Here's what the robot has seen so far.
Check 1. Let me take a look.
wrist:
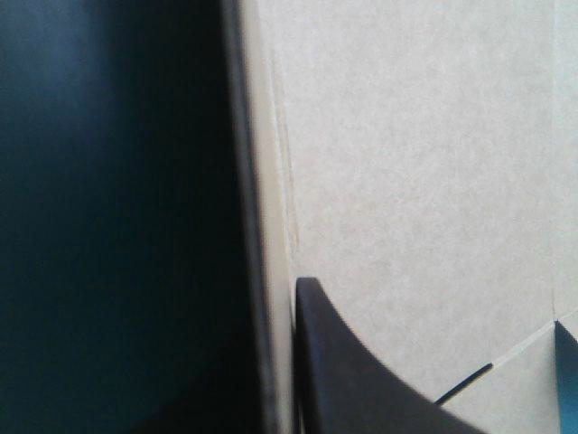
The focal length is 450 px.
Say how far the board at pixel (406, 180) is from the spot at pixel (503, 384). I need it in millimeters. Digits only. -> 137
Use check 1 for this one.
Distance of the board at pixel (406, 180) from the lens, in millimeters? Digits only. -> 213
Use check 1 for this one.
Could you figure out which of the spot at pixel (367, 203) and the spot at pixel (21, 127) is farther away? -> spot at pixel (367, 203)
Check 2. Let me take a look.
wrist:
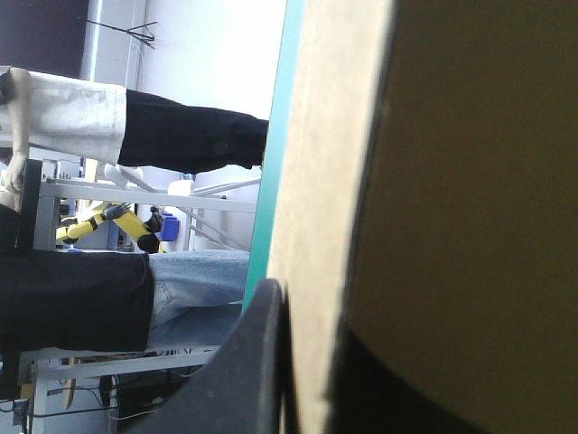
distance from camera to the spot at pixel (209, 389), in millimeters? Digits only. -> 70
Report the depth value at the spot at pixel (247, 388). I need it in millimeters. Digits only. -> 69
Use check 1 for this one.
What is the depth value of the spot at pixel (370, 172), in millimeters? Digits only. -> 205
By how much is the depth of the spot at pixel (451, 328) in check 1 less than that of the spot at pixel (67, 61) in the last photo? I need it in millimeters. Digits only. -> 3726
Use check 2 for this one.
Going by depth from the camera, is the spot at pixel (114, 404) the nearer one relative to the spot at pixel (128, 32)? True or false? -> true
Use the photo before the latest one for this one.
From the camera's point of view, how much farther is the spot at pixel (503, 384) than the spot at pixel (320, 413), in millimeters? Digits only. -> 191
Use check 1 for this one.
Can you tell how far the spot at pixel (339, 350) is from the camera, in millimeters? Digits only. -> 81
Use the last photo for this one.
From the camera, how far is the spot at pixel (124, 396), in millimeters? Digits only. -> 2206
